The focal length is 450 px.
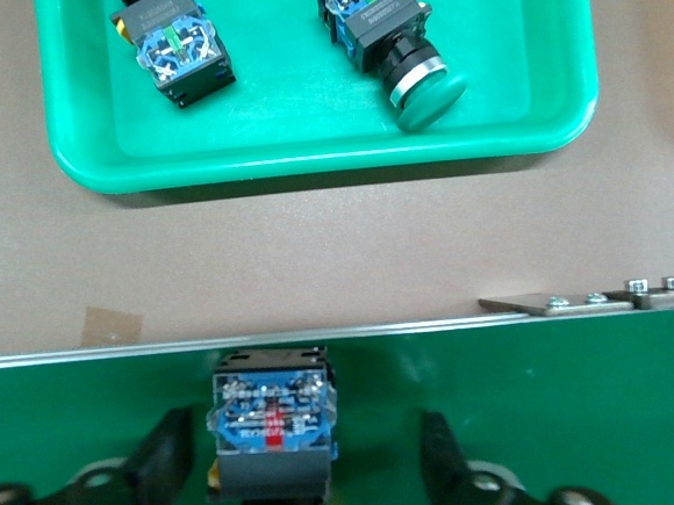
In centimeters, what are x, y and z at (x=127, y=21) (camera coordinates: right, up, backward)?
(-9.3, 10.2, -20.1)

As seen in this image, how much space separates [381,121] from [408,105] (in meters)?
0.024

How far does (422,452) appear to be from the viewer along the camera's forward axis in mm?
140

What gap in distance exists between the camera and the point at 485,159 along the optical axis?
23.0cm

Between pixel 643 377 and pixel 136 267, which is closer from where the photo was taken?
pixel 643 377

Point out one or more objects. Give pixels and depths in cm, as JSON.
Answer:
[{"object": "green tray", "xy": [314, 159], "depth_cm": 20.4}, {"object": "button", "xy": [273, 431], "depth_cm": 12.4}]

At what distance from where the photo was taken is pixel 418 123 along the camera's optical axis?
0.215 meters

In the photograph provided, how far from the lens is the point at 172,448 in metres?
0.133

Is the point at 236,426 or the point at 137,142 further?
the point at 137,142

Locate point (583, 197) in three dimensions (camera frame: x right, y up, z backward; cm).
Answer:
(12.7, 2.8, -22.9)

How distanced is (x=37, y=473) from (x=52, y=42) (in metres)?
0.182

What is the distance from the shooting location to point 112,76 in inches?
9.04

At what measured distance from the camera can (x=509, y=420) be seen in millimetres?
156

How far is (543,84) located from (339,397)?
0.182m

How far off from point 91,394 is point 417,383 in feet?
0.375

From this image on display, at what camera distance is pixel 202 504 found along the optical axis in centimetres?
15.4

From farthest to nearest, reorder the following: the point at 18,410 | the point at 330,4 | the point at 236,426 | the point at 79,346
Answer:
the point at 79,346 → the point at 330,4 → the point at 18,410 → the point at 236,426

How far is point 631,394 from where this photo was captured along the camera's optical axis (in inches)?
6.15
